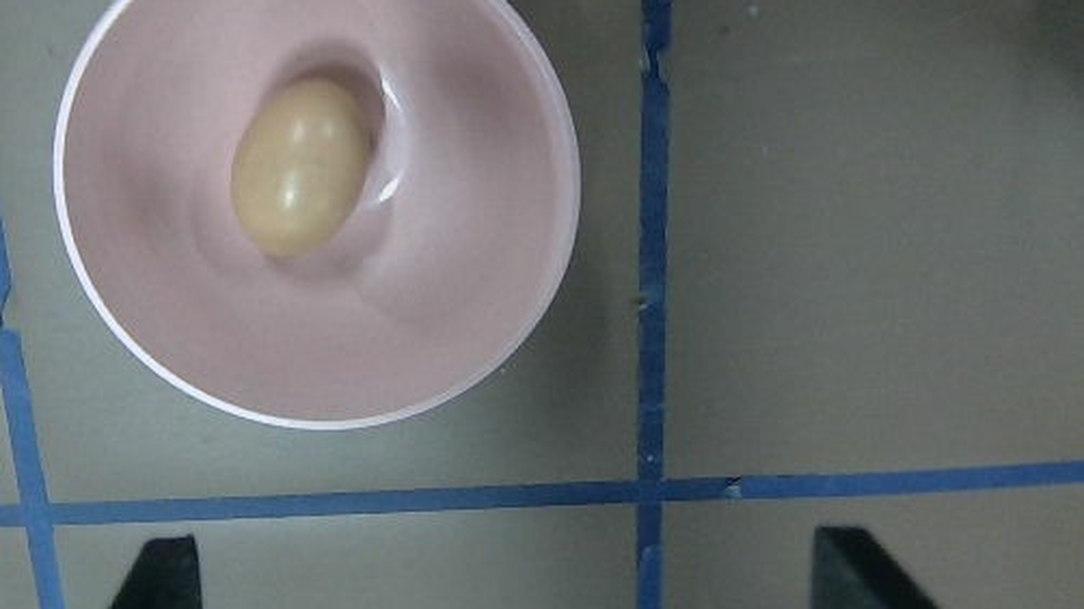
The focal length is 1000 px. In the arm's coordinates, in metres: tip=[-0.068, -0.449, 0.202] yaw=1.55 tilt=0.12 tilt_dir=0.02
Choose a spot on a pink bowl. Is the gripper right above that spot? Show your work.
Pink bowl: pixel (368, 329)
Spot straight below the gripper: (458, 249)
Gap right in the picture ≈ -0.030 m
Gap up in the picture ≈ -0.026 m
Picture right, in the arm's axes = (cos(yaw), sin(yaw)) = (cos(1.55), sin(1.55)) = (0.021, 1.000)
Picture up, in the arm's axes = (-sin(yaw), cos(yaw)) = (-1.000, 0.021)
Move = gap right · picture right + gap up · picture up = -0.030 · (0.021, 1.000) + (-0.026) · (-1.000, 0.021) = (0.025, -0.031) m
Goal = tip + move = (-0.068, -0.449) + (0.025, -0.031) = (-0.043, -0.480) m
Distance to move = √(0.025² + (-0.031)²) = 0.040 m
Lined up (within 0.02 m)? 0.040 ≥ 0.02, so no
